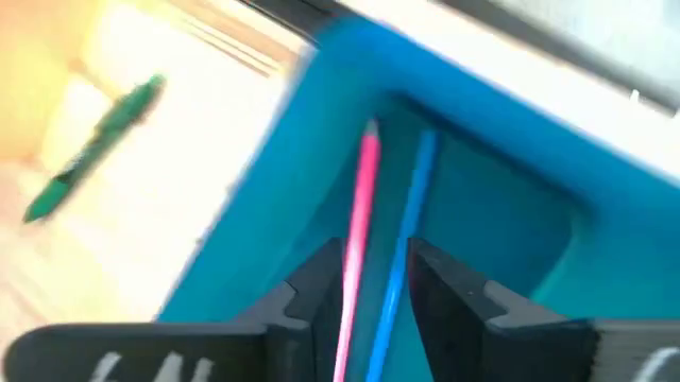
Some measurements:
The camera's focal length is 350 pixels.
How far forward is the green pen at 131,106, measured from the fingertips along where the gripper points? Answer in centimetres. I'd say 11 centimetres.
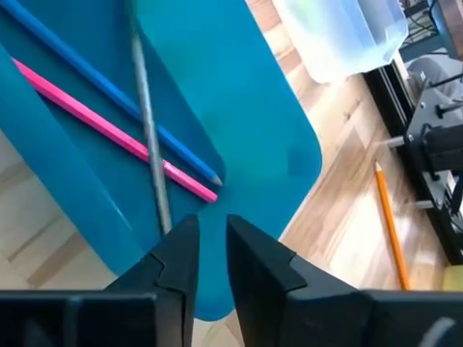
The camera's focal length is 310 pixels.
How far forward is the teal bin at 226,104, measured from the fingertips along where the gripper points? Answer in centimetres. I'd say 11 centimetres.
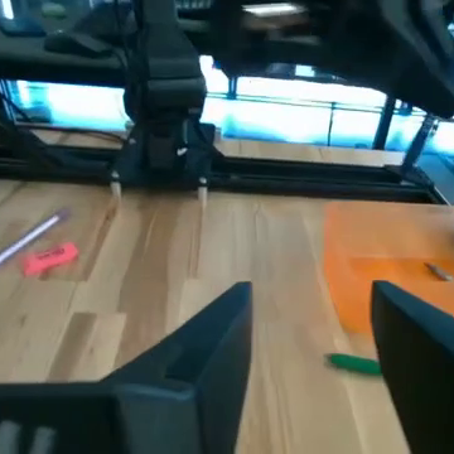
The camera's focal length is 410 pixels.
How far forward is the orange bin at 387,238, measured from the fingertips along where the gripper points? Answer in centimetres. I'd say 32 centimetres.
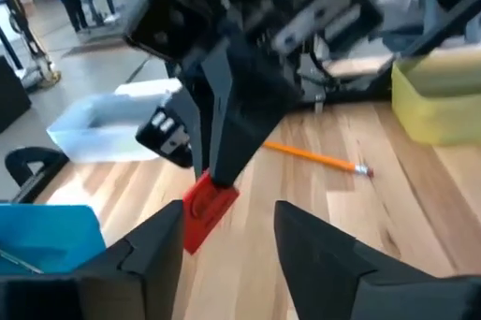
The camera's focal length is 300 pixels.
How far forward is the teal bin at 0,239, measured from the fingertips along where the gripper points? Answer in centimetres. I'd say 23 centimetres.
